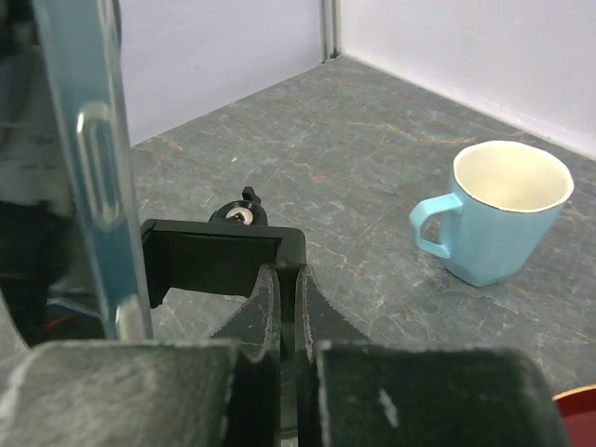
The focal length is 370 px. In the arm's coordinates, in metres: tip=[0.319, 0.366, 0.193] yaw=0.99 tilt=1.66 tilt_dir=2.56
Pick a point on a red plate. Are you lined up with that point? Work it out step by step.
Red plate: pixel (575, 404)
Where the gripper would land if lowered vertically: (291, 275)
Gap right in the picture ~ 0.179 m
Gap up in the picture ~ -0.003 m
Picture right, in the arm's axes = (cos(yaw), sin(yaw)) = (cos(0.99), sin(0.99)) = (0.549, 0.836)
Picture up, in the arm's axes = (-sin(yaw), cos(yaw)) = (-0.836, 0.549)
Move = gap right * picture right + gap up * picture up = 0.179 * (0.549, 0.836) + (-0.003) * (-0.836, 0.549) = (0.101, 0.148) m
New position = tip + move = (0.319, 0.366) + (0.101, 0.148) = (0.420, 0.514) m
Distance to move = sqrt(0.101**2 + 0.148**2) = 0.179 m
Lined up (within 0.02 m)? 0.179 >= 0.02, so no
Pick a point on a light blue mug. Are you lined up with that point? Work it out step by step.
Light blue mug: pixel (512, 186)
Where the gripper would land if lowered vertically: (291, 275)
Gap right in the picture ~ 0.174 m
Gap up in the picture ~ 0.143 m
Picture right, in the arm's axes = (cos(yaw), sin(yaw)) = (cos(0.99), sin(0.99)) = (0.549, 0.836)
Picture up, in the arm's axes = (-sin(yaw), cos(yaw)) = (-0.836, 0.549)
Move = gap right * picture right + gap up * picture up = 0.174 * (0.549, 0.836) + 0.143 * (-0.836, 0.549) = (-0.024, 0.224) m
New position = tip + move = (0.319, 0.366) + (-0.024, 0.224) = (0.295, 0.590) m
Distance to move = sqrt((-0.024)**2 + 0.224**2) = 0.225 m
Lined up (within 0.02 m)? 0.225 >= 0.02, so no
